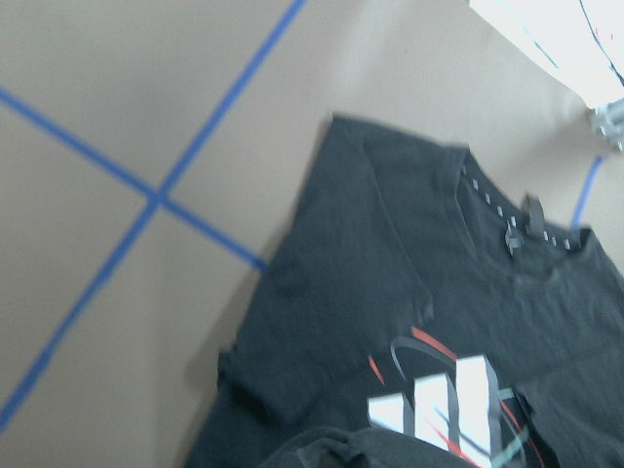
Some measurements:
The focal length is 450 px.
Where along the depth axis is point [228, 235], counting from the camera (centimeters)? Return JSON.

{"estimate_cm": 39.7}

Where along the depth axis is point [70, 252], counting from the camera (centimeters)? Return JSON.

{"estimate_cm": 35.3}

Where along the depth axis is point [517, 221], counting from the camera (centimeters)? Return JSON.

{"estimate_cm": 50.4}

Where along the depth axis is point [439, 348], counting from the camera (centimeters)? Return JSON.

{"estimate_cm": 44.7}

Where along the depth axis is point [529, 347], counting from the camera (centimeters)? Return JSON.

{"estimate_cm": 48.1}

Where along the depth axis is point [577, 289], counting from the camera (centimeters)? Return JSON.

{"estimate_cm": 51.5}

